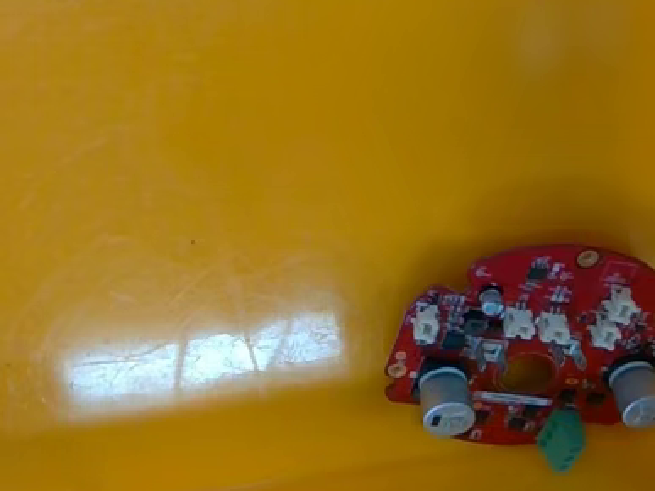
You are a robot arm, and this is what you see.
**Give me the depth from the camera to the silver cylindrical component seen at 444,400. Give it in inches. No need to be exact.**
Approximately 8 inches.

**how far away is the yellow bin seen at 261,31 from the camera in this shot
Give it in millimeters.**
Roughly 168 millimeters.

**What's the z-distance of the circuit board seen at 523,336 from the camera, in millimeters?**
196 millimeters or so.

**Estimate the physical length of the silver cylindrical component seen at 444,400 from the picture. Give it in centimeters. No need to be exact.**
Roughly 2 centimeters at its longest.

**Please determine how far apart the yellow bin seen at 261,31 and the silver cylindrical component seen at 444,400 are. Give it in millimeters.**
About 117 millimeters.

